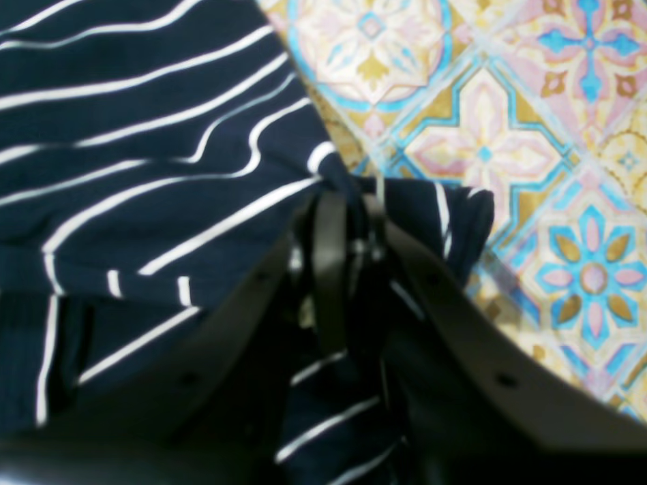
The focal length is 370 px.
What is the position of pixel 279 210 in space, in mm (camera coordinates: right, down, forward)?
(-18, -13, 157)

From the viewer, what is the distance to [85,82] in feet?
0.534

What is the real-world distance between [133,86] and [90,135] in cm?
2.7

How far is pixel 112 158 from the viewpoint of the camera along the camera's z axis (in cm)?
16.3

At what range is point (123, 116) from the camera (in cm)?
16.4

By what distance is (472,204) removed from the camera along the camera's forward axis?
16.0cm

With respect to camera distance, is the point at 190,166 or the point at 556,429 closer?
the point at 556,429

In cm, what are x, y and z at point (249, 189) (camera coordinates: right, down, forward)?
(-3.0, -2.2, 15.8)

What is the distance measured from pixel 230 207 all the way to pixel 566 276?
173mm

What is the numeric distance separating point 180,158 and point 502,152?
0.516 feet

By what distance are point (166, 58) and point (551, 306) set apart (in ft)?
0.719

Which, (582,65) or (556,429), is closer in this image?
(556,429)

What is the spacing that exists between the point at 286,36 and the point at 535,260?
0.170 metres

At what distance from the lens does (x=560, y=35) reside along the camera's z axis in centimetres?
19.7

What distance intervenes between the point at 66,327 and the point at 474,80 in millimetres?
221

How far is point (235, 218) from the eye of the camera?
0.157 metres

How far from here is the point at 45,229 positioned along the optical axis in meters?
0.156

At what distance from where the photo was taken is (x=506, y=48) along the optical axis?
194 mm

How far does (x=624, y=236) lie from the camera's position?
19.3 cm

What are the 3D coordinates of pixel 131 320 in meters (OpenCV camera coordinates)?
(-0.078, 0.032, 0.157)

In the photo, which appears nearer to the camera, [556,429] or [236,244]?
[556,429]
